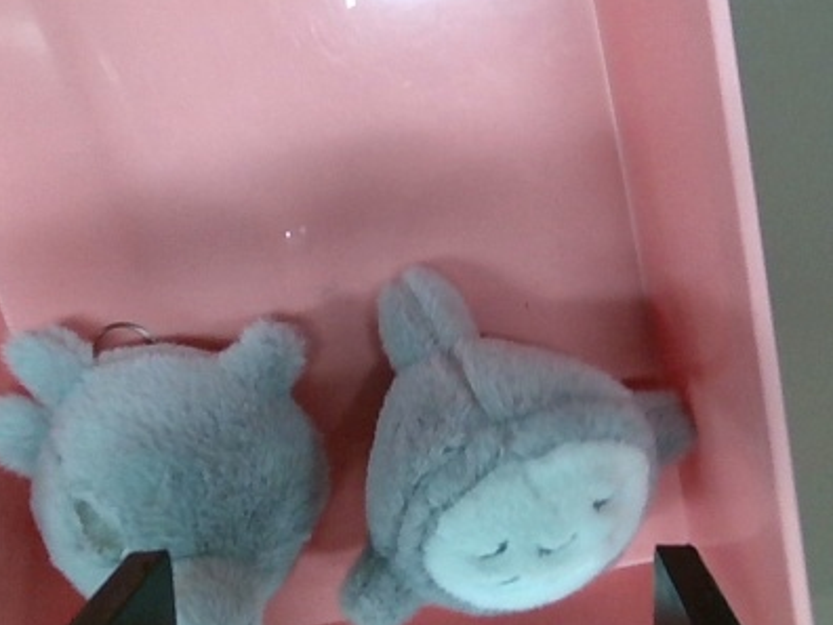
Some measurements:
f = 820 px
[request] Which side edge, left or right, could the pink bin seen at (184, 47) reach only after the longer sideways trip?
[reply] Right
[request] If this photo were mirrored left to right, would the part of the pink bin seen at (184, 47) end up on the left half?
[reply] No
